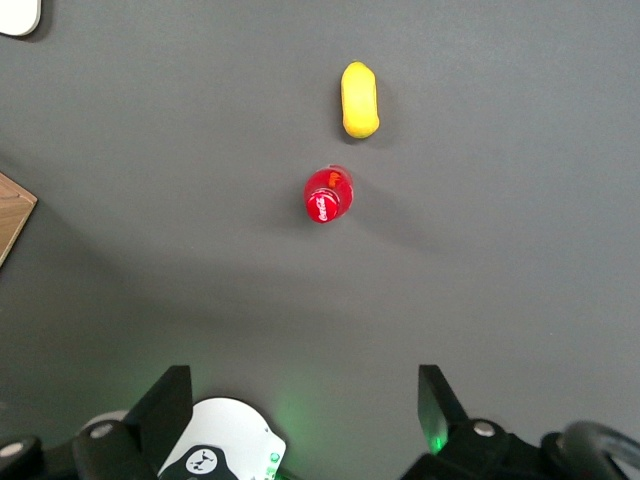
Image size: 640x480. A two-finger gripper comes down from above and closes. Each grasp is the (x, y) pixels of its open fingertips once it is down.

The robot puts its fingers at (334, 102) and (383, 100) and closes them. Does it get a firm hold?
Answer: Yes

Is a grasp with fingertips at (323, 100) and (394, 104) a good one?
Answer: Yes

